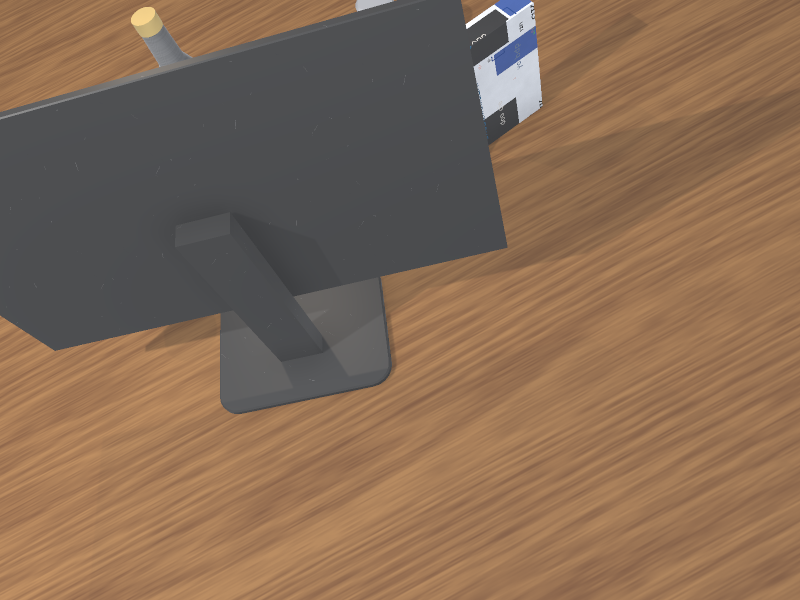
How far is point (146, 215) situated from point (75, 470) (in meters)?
0.415

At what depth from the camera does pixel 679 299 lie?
33.00 inches

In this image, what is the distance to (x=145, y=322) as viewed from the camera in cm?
83.9

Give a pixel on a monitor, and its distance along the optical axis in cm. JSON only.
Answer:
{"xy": [254, 197], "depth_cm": 67.1}

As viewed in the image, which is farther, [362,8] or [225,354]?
[362,8]

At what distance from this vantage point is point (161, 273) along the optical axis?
75.8 cm

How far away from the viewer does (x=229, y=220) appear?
67.7 cm

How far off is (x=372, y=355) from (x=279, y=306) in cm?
14.6

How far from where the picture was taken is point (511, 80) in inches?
36.97

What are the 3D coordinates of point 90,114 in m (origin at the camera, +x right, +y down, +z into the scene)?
(-0.238, -0.143, 0.562)

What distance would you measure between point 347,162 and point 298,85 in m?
0.099

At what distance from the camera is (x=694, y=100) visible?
964mm

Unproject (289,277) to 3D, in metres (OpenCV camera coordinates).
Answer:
(-0.120, -0.024, 0.793)

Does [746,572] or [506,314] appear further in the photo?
[506,314]

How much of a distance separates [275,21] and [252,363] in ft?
2.094

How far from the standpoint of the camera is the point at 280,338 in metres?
0.855

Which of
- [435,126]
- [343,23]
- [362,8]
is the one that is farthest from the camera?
[362,8]

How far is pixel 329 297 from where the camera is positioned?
0.937 metres
